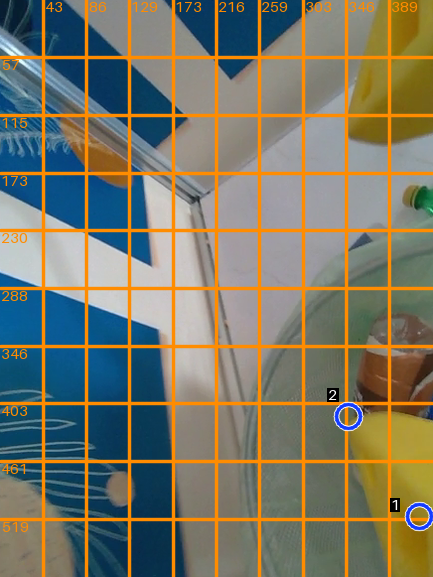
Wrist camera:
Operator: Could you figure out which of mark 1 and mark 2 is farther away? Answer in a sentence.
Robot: Mark 2 is more distant.
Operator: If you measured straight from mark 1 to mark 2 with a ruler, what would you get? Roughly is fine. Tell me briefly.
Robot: 304 mm
